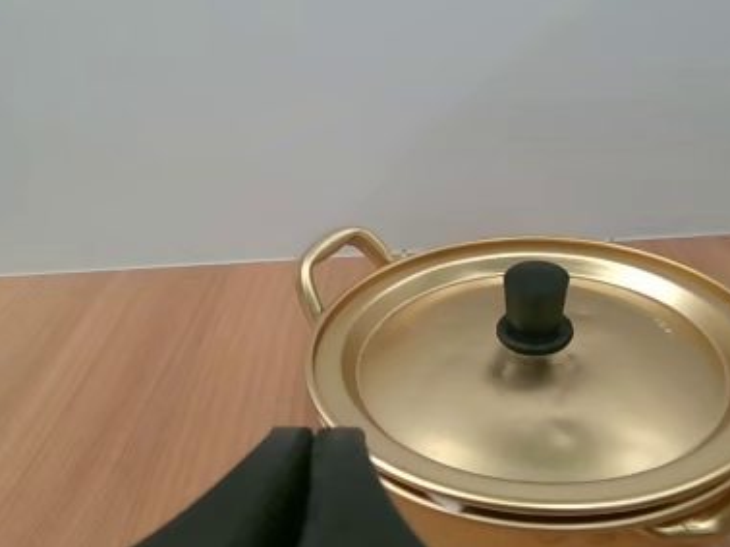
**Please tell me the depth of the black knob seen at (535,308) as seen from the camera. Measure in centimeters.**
25.6 centimeters

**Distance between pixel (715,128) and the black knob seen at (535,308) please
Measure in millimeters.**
272 millimeters

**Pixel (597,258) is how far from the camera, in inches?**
12.7 inches

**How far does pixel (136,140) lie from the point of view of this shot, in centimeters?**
47.8 centimeters

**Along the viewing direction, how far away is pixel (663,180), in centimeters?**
47.2 centimeters

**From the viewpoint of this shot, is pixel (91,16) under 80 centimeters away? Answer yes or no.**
yes

